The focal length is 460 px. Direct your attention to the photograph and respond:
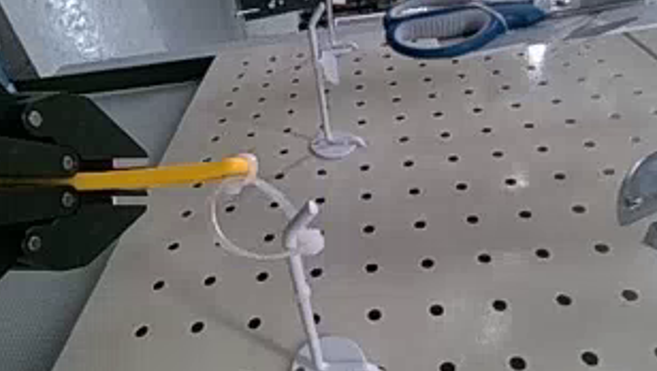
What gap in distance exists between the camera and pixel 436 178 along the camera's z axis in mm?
288

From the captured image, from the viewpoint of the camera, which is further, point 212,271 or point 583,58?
point 583,58

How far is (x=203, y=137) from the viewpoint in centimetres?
36.8

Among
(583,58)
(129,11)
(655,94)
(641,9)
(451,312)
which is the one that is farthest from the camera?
(129,11)

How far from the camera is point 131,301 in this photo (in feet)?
0.807

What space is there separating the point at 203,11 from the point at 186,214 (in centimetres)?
367.0

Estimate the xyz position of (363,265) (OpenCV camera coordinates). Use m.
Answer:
(0.018, 0.042, 0.242)

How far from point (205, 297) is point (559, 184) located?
0.209m

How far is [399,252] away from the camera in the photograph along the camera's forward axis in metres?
0.245

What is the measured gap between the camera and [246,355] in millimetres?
211

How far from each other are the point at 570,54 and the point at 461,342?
0.991ft

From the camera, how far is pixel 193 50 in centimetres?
59.6

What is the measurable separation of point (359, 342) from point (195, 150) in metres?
0.211

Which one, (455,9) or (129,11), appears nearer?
(455,9)

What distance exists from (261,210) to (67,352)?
12.5 cm

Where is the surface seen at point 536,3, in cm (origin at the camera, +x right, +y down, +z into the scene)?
(11.9, -10.5, 26.1)

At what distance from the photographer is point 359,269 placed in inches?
9.45

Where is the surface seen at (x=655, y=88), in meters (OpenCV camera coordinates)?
(0.240, -0.071, 0.332)

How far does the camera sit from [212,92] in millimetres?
433

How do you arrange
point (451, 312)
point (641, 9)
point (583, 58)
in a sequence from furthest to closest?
point (583, 58) > point (641, 9) > point (451, 312)

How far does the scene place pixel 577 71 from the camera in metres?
0.365

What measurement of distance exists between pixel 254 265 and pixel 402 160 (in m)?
0.120

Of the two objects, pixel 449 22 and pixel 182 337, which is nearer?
pixel 182 337
